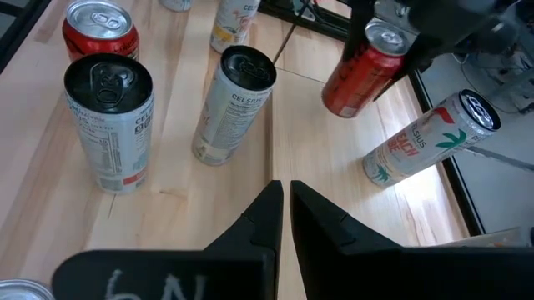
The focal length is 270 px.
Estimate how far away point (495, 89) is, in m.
2.76
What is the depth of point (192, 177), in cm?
33.8
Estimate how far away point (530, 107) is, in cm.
269.5
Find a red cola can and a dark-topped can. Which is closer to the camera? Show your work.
Red cola can: at (98, 28), depth ≈ 24.5 cm
Dark-topped can: at (462, 121), depth ≈ 27.4 cm
Comparison: 24.5 < 27.4
Closer to the camera: red cola can
